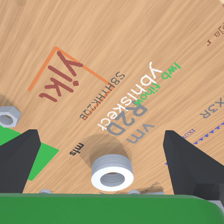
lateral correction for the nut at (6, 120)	left
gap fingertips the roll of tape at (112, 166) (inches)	4.1
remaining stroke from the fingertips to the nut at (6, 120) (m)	0.053
